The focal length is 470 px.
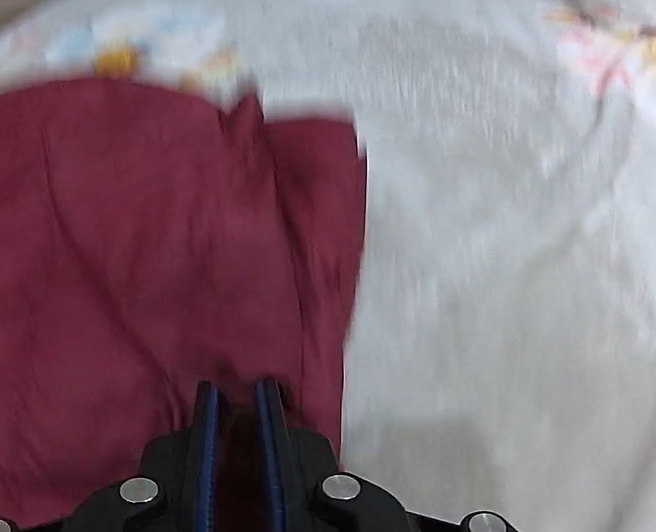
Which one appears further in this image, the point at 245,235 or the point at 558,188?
the point at 558,188

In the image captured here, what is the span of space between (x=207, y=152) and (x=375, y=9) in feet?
0.82

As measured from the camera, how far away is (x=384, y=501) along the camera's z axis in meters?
0.07

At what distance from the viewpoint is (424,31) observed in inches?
12.94

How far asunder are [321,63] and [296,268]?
21.2 cm

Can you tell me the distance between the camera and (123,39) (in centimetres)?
36.4

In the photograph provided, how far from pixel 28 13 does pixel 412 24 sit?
45.1 cm

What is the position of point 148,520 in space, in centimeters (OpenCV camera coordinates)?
(-2.8, 4.3, 6.6)

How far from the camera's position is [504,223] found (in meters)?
0.22

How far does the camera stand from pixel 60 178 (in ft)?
0.58

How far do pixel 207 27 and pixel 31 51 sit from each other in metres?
0.20

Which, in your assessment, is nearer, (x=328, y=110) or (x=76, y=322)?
(x=76, y=322)

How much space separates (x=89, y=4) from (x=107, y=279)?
427 mm

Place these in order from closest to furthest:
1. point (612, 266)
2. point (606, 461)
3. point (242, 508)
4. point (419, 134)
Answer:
point (242, 508), point (606, 461), point (612, 266), point (419, 134)

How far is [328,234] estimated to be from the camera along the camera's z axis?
17.2 cm

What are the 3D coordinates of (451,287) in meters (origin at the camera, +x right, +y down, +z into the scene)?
(0.053, 0.009, 0.198)

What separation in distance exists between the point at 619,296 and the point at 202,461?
194 millimetres

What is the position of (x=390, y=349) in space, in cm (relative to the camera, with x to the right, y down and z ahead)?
(2.5, 3.3, 18.4)

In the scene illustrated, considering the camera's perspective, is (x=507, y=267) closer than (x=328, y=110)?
Yes

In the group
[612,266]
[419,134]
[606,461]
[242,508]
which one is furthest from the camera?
[419,134]

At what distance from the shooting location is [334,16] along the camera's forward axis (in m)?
0.35

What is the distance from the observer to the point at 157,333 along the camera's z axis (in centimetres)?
14.9

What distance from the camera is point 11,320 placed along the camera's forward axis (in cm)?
14.7
